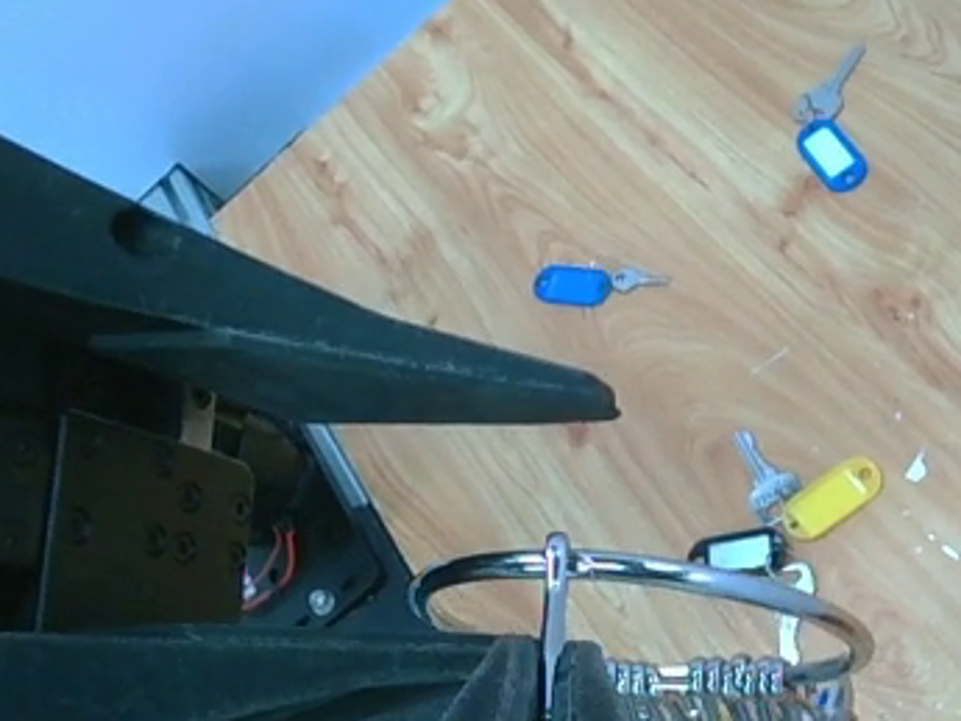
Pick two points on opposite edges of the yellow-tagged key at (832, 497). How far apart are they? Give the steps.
Physical size: about 5.0 cm
Edge pixels: (786, 531), (876, 466)
Size in the image = sqrt((876 - 786)^2 + (531 - 466)^2) = 111 px
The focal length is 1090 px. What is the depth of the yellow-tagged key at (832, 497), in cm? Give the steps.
Distance from the camera = focal length * physical size / size in the image = 1090 * 5.0 / 111 = 49.1 cm
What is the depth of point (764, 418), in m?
0.524
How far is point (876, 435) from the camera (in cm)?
49.7
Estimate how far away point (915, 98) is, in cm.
55.1
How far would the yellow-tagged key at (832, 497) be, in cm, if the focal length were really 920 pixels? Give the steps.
Distance from the camera = focal length * physical size / size in the image = 920 * 5.0 / 111 = 41.4 cm
